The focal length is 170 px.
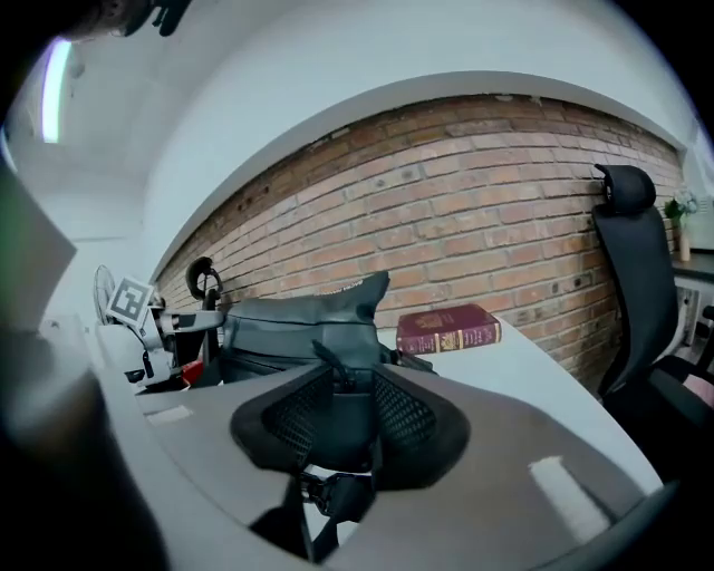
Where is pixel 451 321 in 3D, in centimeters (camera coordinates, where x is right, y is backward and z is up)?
(21.0, -34.5, -9.2)

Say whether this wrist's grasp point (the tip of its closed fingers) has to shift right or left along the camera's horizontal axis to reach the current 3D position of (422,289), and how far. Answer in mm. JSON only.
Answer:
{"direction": "right", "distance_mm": 191}

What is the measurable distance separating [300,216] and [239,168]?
31.0cm

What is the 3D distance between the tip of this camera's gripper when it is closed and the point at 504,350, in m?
0.33

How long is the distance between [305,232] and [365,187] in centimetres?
25.3

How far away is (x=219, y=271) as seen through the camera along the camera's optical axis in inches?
30.26

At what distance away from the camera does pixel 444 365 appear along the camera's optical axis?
0.28 meters

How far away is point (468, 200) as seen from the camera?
39.1 centimetres

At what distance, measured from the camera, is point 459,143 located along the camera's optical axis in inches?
14.51

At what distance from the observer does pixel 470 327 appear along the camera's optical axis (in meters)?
0.29

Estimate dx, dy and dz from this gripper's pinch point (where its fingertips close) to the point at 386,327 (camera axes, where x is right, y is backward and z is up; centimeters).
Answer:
(9.6, -40.3, -9.1)

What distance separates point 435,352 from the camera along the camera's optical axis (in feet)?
1.02

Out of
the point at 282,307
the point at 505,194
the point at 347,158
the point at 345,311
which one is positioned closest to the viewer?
the point at 345,311

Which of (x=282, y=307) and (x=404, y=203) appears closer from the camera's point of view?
(x=282, y=307)

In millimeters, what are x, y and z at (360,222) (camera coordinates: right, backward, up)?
(9, -496, 179)

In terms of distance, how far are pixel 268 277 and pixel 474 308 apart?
0.72 m

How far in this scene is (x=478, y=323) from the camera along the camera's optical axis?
29.5 centimetres

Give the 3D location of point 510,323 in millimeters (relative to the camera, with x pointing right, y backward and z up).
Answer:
(445, -383, -125)

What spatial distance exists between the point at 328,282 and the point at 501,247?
0.54m

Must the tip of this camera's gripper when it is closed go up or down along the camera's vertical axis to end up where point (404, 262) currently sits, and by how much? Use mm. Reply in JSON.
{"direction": "up", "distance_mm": 106}

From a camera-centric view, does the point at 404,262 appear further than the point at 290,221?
No

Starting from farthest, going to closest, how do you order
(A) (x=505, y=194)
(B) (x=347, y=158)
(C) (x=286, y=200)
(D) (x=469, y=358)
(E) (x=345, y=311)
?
(C) (x=286, y=200) > (B) (x=347, y=158) > (A) (x=505, y=194) > (D) (x=469, y=358) > (E) (x=345, y=311)

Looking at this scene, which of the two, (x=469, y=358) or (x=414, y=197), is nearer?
(x=469, y=358)

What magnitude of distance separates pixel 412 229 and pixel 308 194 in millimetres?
375

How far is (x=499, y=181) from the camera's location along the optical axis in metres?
0.35

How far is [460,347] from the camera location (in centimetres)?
29.4

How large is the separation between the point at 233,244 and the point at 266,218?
258 millimetres
